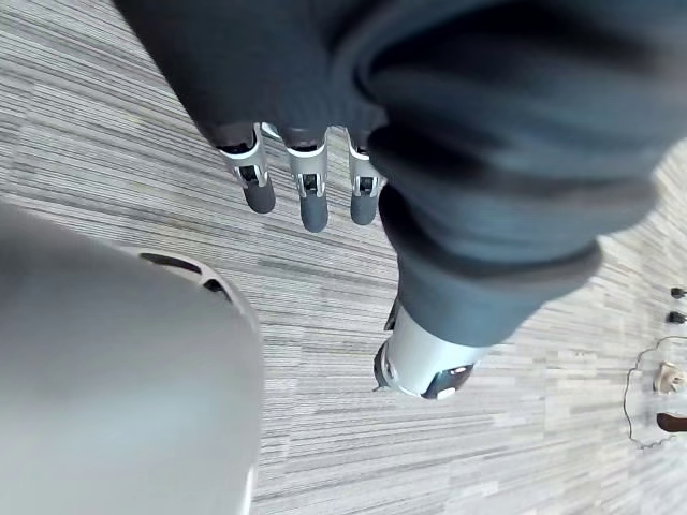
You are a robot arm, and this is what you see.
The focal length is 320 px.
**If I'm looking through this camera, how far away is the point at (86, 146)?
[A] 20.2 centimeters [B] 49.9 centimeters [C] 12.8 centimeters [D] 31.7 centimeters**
[B]

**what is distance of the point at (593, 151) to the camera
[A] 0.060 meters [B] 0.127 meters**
[A]

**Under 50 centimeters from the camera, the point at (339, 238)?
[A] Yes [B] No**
[B]

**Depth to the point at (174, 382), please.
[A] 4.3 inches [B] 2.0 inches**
[A]

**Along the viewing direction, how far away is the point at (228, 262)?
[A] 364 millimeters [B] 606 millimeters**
[B]

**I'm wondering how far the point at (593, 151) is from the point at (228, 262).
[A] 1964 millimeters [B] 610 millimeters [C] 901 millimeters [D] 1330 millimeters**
[B]

